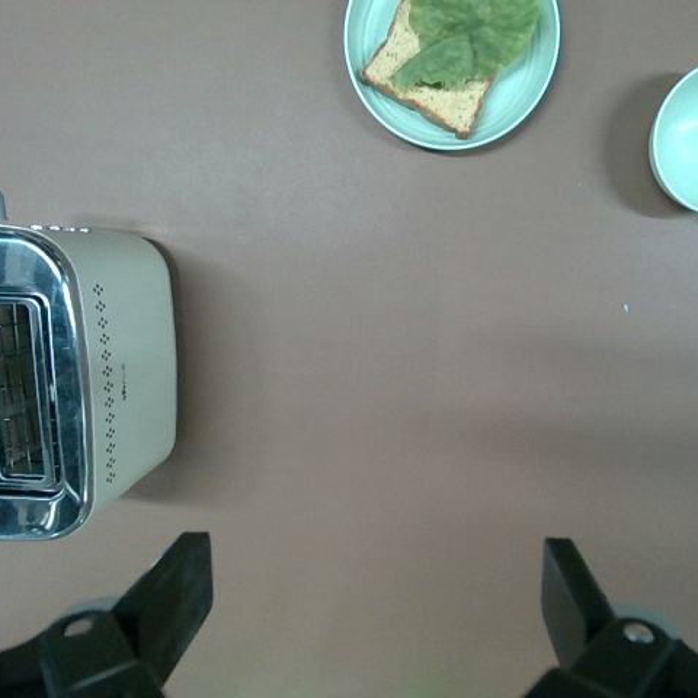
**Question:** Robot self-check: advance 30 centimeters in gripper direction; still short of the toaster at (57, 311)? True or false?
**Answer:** False

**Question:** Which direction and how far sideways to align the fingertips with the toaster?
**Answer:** Left 25.3 centimeters

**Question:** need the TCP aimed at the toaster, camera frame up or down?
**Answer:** Up

